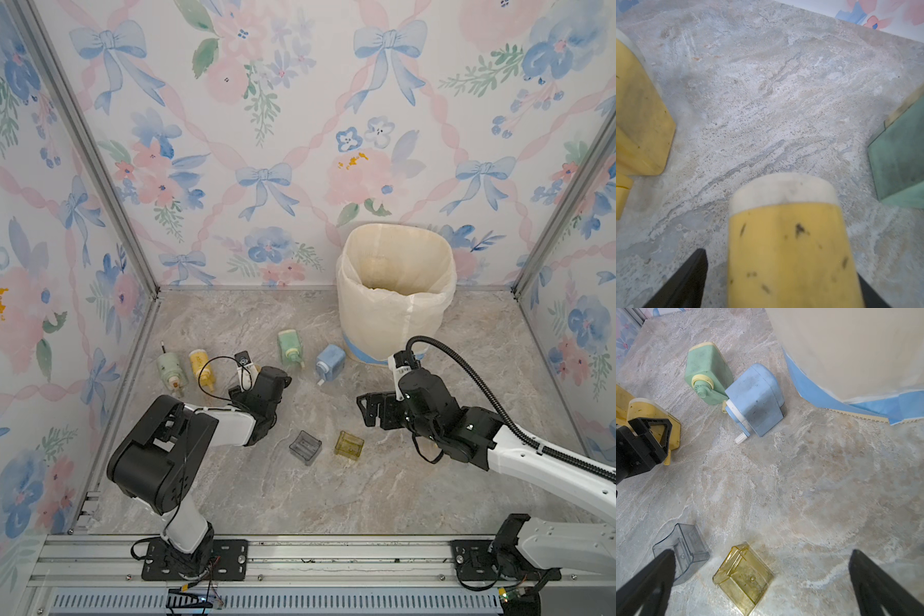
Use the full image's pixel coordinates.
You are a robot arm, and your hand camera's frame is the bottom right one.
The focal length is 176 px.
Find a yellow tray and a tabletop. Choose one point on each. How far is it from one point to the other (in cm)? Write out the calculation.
Yellow tray: at (743, 576), depth ≈ 23.8 cm
Tabletop: at (851, 478), depth ≈ 23.7 cm
Difference across the image ≈ 19.0 cm
Depth difference = 23.8 − 23.7 = 0.1 cm
Distance = √(difference across the image² + depth difference²) = √(19.0² + 0.1²) = 19.0 cm
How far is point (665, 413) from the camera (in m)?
0.329
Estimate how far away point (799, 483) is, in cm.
25.6
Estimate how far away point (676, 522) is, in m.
0.298
